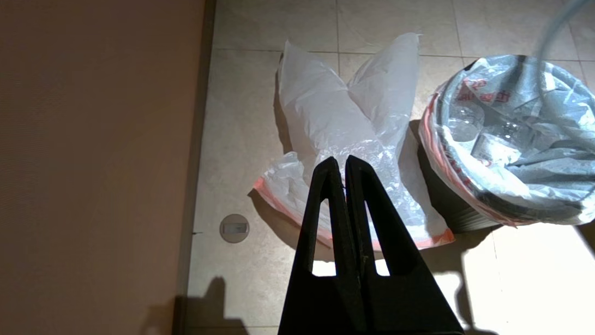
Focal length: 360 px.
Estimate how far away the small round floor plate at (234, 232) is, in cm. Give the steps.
Real span ≈ 6.1 cm
Opposite edges: (234, 214), (234, 243)
Apparent span = 243 - 214 = 29 px
Depth = focal length × real span / apparent span = 360 × 6.1 / 29 = 75.7 cm
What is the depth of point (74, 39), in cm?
33.9
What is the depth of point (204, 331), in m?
0.688
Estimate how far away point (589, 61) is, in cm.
101.2
